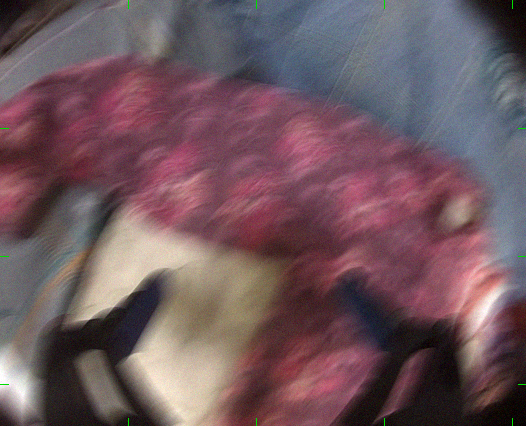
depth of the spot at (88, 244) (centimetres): 11.7
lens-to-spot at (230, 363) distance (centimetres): 11.1
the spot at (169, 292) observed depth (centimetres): 12.1
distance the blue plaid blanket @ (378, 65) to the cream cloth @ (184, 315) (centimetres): 29.2
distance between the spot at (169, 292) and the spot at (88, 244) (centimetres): 7.7
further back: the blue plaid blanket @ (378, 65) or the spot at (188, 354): blue plaid blanket @ (378, 65)
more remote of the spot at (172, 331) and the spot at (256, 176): spot at (256, 176)
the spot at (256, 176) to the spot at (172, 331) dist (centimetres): 12.6
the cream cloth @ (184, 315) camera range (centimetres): 11.7
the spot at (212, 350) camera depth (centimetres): 11.2
